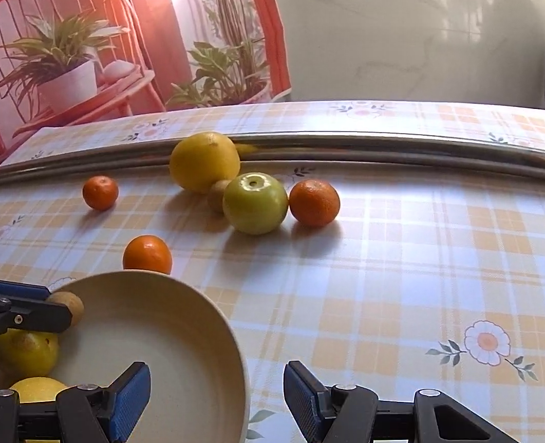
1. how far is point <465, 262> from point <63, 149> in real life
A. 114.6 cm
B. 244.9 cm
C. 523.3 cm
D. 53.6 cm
D
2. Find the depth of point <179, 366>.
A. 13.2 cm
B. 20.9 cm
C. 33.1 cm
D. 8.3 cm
B
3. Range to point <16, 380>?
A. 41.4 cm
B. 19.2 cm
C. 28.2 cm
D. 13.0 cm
B
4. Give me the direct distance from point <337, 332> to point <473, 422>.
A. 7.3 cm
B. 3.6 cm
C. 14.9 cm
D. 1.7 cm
C
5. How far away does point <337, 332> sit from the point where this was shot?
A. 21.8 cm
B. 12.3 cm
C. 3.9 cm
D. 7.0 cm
A
